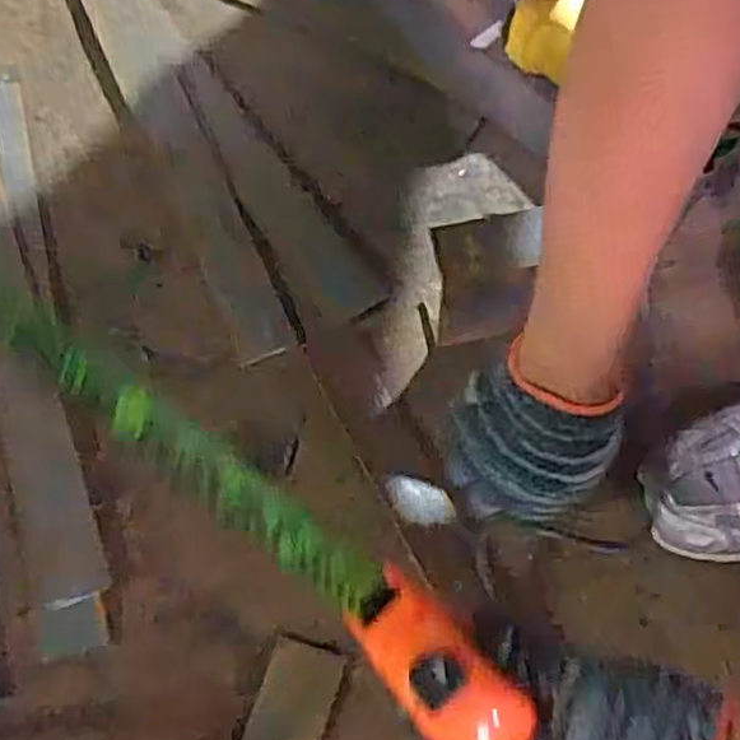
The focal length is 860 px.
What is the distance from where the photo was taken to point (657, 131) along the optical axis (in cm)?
33.2

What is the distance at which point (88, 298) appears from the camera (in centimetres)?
67.8

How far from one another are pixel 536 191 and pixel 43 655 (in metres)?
0.506

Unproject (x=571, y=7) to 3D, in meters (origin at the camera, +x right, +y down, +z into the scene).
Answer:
(0.162, -0.291, 0.705)

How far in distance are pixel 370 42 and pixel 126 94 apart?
21.4 centimetres

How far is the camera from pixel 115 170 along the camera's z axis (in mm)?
737

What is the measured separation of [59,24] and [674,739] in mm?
749

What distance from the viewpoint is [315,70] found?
0.745 meters

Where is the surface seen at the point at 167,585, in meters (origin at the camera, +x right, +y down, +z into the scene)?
(-0.137, 0.146, 0.583)

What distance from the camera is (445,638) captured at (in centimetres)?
36.2

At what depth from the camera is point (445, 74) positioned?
0.750 meters

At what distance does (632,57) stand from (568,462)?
22.2cm

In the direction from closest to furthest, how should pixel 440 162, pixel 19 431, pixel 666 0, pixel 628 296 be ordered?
pixel 666 0 < pixel 628 296 < pixel 19 431 < pixel 440 162

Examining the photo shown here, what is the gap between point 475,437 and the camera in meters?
0.482

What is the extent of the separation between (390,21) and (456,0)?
0.226ft

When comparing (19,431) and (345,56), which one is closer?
(19,431)

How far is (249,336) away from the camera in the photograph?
2.126 feet

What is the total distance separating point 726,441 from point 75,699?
0.459 m

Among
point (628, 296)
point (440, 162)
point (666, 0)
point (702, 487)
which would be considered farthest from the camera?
point (440, 162)

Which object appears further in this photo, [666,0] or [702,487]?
[702,487]

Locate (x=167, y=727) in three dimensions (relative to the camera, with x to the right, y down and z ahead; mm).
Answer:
(-131, 232, 551)

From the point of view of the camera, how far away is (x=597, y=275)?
0.387 meters

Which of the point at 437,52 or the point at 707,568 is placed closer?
the point at 707,568
